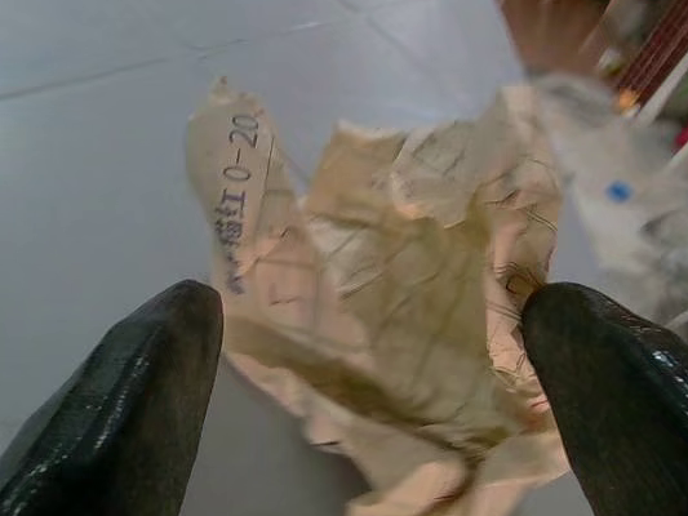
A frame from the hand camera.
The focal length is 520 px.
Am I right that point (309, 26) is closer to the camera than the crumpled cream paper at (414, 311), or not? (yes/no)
No
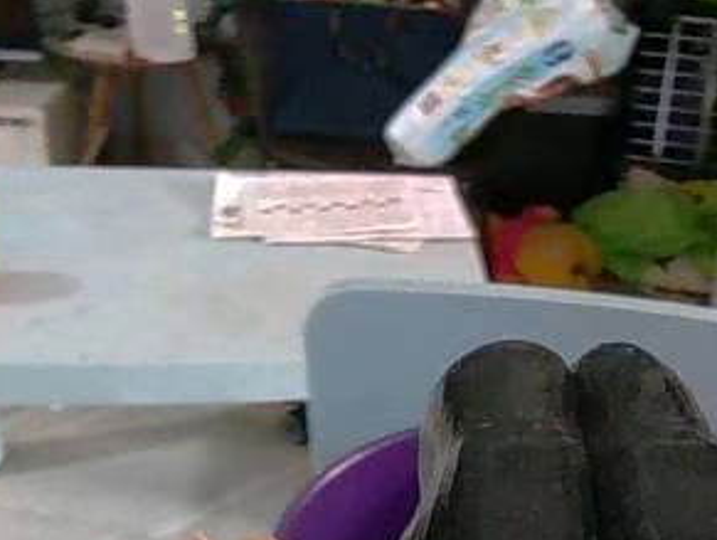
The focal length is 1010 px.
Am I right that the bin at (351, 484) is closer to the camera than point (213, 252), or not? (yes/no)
Yes
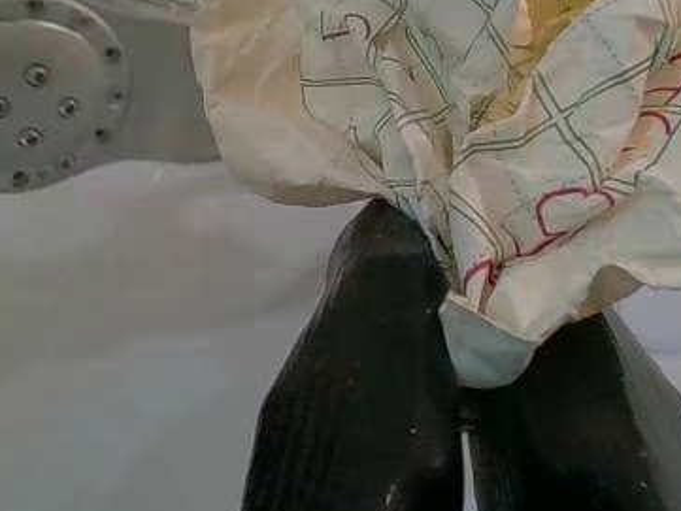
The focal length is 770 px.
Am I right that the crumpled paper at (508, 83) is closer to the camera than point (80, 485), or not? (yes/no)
Yes
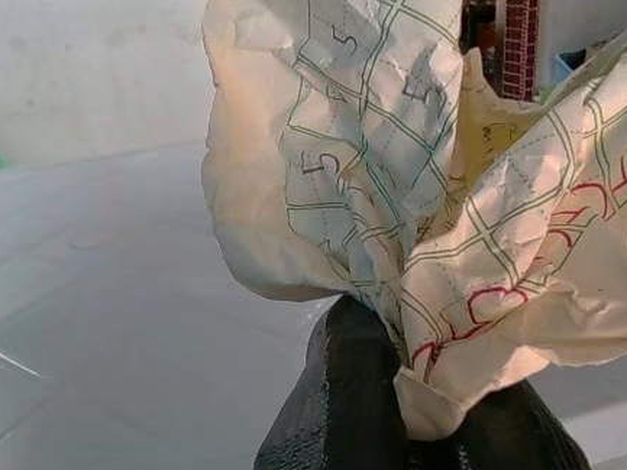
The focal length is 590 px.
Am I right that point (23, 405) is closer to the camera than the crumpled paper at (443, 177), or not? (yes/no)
No
